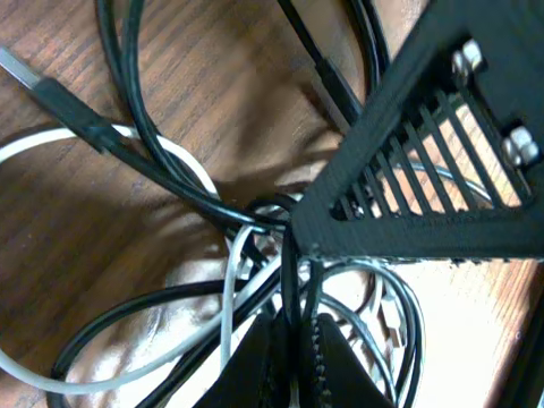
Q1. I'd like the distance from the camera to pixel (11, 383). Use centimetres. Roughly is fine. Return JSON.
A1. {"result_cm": 11}

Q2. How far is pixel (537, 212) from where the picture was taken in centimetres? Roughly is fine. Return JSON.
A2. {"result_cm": 5}

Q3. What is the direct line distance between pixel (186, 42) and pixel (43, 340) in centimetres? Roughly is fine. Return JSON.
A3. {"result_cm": 11}

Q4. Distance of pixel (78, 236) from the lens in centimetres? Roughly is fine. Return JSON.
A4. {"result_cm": 12}

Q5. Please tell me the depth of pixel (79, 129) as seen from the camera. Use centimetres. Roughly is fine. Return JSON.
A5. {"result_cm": 12}

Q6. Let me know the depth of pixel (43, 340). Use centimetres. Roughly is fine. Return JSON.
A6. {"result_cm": 12}

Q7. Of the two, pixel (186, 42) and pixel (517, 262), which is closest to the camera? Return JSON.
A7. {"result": "pixel (186, 42)"}

